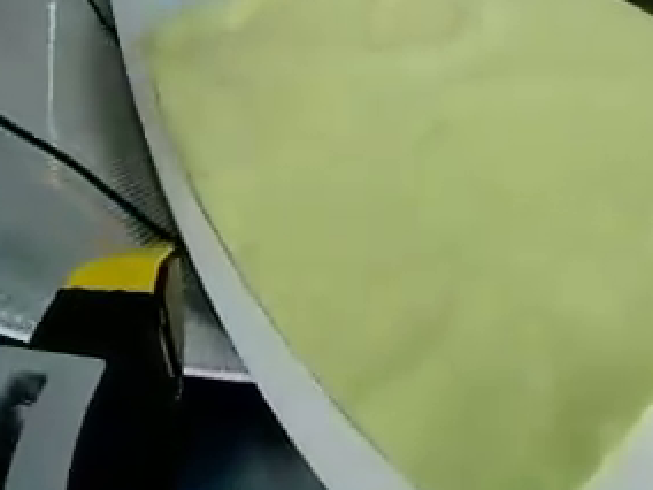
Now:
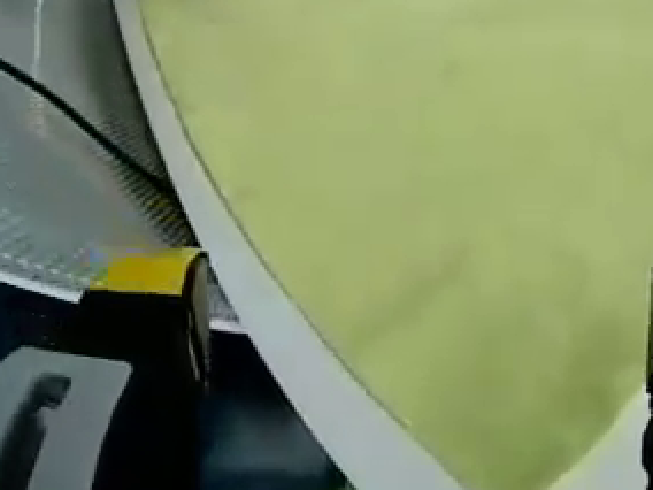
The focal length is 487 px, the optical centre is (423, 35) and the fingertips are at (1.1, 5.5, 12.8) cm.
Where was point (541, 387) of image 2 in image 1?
[530, 437]
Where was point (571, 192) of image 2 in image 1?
[562, 247]
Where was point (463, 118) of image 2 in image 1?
[458, 176]
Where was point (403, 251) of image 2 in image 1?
[399, 307]
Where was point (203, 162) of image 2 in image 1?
[211, 221]
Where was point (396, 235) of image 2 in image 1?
[393, 291]
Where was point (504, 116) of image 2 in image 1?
[498, 173]
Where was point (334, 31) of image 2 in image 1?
[335, 92]
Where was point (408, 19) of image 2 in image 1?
[405, 79]
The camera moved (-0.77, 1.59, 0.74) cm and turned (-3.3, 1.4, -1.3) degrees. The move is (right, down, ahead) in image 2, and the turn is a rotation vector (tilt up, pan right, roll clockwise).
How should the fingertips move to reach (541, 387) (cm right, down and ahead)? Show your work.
Match in image 1: (530, 437)
Lens distortion: large, but it mostly cancels out here
Without the rotation = (530, 437) rotated by (3.3, -1.4, 1.3) degrees = (505, 392)
Parallax in x = 505 - 541 = -36 px
Pixels from centre = 505 - 423 = 82 px
Depth = (focal length · move right - pixels from centre · move ahead) / parallax = (487 · (-0.77) - 82 · 0.74) / (-36) = (-374.99 - 60.68) / (-36) = -435.67 / (-36) = 12.1 cm
Right of the camera ≈ 3.7 cm
Down from the camera ≈ 11.1 cm
From the fingertips = (right, down, depth) - fingertips = (3.7, 11.1, 12.1) - (1.1, 5.5, 12.8) = (2.6, 5.6, -0.7) cm
Between the fingers? no
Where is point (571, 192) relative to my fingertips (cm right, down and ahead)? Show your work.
Match in image 1: (562, 247)
Lens distortion: large, but it mostly cancels out here
Without the rotation = (562, 247) rotated by (3.3, -1.4, 1.3) degrees = (542, 216)
Parallax in x = 542 - 571 = -29 px
Pixels from centre = 542 - 423 = 119 px
Depth = (focal length · move right - pixels from centre · move ahead) / parallax = (487 · (-0.77) - 119 · 0.74) / (-29) = (-374.99 - 88.06) / (-29) = -463.05 / (-29) = 16.0 cm
Right of the camera ≈ 5.2 cm
Down from the camera ≈ 5.5 cm
From the fingertips = (right, down, depth) - fingertips = (5.2, 5.5, 16.0) - (1.1, 5.5, 12.8) = (4.1, 0.0, 3.2) cm
Between the fingers? no
